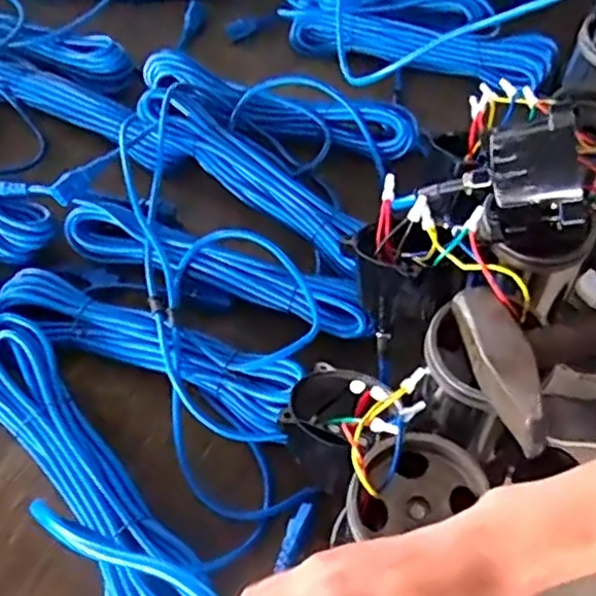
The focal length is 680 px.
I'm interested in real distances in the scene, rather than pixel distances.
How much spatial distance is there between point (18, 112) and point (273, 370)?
0.537 m

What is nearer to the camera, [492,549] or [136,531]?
[492,549]

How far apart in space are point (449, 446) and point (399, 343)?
5.44 inches

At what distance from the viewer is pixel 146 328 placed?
0.663 meters

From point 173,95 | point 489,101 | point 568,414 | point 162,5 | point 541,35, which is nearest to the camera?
point 489,101

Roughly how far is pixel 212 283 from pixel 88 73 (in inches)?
15.68

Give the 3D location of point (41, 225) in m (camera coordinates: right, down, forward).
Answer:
(-0.281, -0.079, 0.745)

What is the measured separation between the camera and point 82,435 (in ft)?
1.992

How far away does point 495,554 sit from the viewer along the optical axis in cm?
31.3

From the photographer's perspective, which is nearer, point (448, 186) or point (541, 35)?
point (448, 186)

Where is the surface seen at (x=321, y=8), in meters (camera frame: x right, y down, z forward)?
(0.031, -0.381, 0.893)

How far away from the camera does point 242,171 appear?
75.8cm

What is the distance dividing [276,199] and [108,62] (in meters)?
0.345

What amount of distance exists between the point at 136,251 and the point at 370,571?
51.3 cm

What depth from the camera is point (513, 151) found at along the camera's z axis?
478mm

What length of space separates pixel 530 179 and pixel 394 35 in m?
0.493

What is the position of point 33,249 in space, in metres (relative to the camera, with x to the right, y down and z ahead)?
(-0.289, -0.053, 0.742)

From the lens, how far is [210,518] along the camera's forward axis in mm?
620

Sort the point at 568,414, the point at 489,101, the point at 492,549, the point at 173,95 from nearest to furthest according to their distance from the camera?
the point at 492,549
the point at 489,101
the point at 173,95
the point at 568,414

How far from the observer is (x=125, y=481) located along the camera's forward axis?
0.590 meters

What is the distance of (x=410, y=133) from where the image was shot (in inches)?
31.21

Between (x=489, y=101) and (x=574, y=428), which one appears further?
(x=574, y=428)

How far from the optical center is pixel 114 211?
0.737 meters
